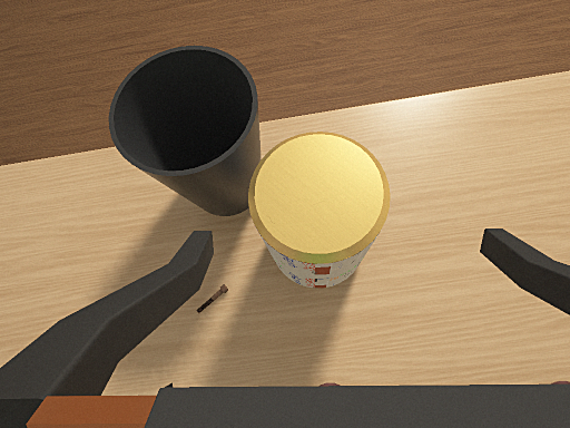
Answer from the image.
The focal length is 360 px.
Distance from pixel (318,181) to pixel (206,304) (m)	0.147
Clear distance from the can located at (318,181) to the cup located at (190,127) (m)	0.013
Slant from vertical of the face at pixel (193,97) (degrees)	7
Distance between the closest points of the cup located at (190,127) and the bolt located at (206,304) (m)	0.056
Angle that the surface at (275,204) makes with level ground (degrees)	0
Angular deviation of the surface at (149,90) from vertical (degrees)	7
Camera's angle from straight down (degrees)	19
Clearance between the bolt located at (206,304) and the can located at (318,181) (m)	0.042
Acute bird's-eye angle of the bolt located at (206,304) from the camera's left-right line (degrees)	41
